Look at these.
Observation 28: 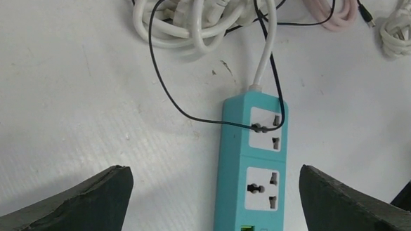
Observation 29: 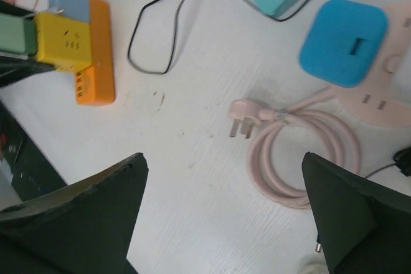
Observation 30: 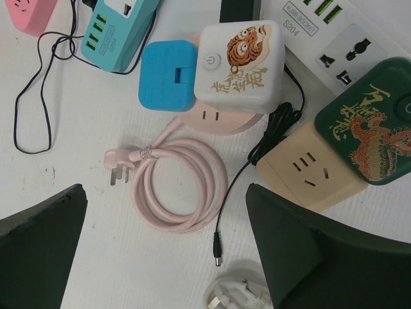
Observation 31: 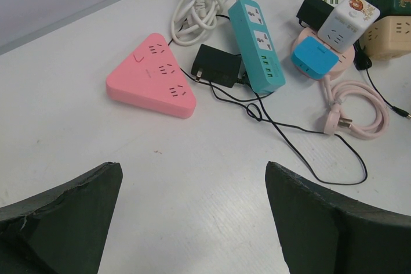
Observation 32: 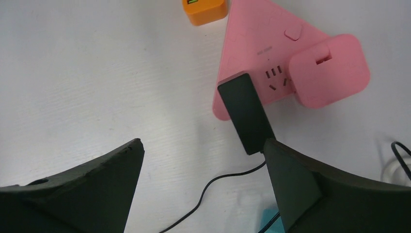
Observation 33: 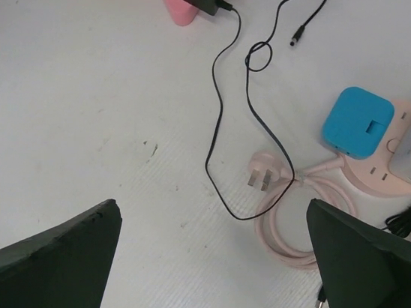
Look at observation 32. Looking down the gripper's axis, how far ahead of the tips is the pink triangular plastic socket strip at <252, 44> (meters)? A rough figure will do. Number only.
0.11
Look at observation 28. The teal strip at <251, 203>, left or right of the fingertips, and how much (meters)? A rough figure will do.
right by 0.03
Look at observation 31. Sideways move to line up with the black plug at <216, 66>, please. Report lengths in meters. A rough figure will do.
right by 0.04
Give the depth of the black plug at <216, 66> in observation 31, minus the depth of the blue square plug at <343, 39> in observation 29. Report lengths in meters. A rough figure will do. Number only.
0.18
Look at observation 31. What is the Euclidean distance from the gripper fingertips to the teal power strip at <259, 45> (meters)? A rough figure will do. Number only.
0.31
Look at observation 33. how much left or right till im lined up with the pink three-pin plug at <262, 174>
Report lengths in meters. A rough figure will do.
right by 0.05
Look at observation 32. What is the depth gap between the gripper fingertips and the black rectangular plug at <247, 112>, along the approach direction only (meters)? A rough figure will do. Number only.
0.04
